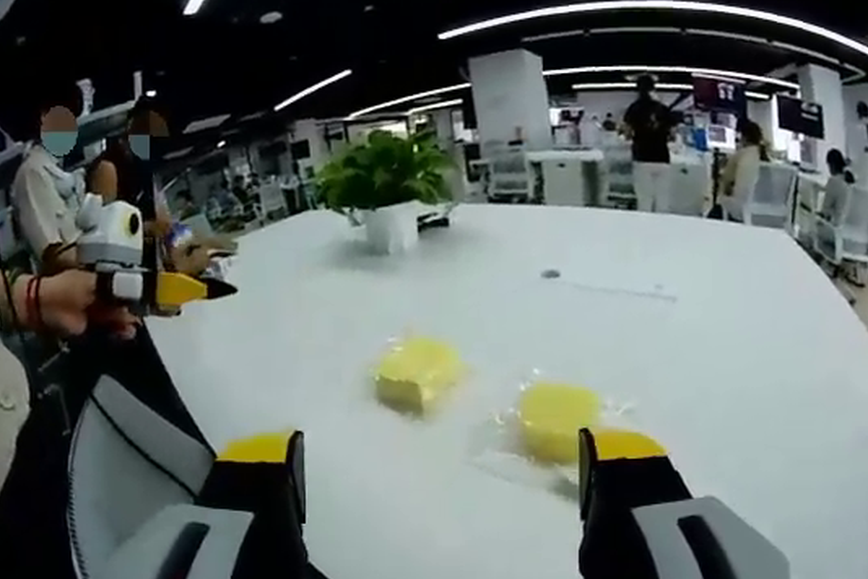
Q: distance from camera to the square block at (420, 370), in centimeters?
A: 37.7 cm.
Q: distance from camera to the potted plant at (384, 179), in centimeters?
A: 79.1 cm.
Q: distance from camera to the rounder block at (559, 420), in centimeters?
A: 27.8 cm.
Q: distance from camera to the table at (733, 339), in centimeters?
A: 35.7 cm.
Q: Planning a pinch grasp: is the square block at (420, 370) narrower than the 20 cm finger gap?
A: Yes.
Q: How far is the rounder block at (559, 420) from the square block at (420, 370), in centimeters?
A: 16.6 cm.
